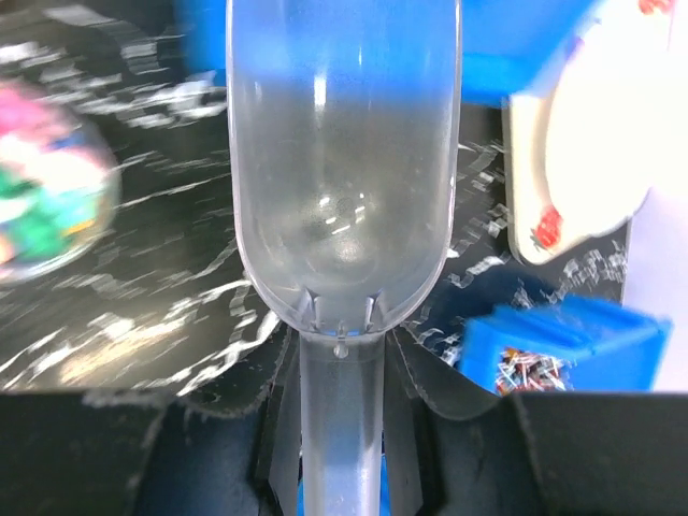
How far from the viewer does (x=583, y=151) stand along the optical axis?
443mm

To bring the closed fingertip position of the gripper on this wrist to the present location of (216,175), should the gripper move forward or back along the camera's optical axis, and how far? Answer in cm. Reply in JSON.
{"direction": "forward", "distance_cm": 12.9}

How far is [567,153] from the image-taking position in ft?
1.400

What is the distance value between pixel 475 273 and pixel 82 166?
0.360 metres

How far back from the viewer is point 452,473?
2.02 inches

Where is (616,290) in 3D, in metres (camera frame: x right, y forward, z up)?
(0.401, 0.624, -0.042)

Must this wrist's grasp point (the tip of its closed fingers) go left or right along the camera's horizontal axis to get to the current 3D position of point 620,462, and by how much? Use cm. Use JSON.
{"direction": "right", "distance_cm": 2.2}

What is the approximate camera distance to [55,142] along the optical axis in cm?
19.7

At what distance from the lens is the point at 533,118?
414 millimetres

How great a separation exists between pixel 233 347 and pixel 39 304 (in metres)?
0.127

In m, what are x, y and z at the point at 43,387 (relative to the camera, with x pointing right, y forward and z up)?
(-0.189, 0.258, -0.077)

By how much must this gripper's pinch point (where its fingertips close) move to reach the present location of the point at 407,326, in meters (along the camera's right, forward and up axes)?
(0.060, 0.261, -0.042)

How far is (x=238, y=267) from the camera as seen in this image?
303mm

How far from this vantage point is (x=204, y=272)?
29.1 centimetres

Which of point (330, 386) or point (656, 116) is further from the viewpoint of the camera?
point (656, 116)

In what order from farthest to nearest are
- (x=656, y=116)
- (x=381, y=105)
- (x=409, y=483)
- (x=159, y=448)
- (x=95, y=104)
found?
(x=656, y=116) > (x=95, y=104) > (x=381, y=105) > (x=409, y=483) > (x=159, y=448)

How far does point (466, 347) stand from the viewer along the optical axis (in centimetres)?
44.3

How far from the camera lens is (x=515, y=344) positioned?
0.392 metres

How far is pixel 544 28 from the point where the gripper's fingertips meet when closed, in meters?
0.156

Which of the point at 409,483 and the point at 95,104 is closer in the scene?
the point at 409,483

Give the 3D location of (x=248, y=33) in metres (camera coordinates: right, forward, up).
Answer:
(-0.028, 0.117, 0.064)

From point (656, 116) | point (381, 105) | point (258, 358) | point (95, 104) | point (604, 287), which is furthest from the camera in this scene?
point (604, 287)

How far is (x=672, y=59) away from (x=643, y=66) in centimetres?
9.3

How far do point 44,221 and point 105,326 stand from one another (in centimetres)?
9.4

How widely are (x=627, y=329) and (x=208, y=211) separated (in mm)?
430

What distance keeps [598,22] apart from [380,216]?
450 millimetres

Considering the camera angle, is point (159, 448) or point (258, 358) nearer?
point (159, 448)
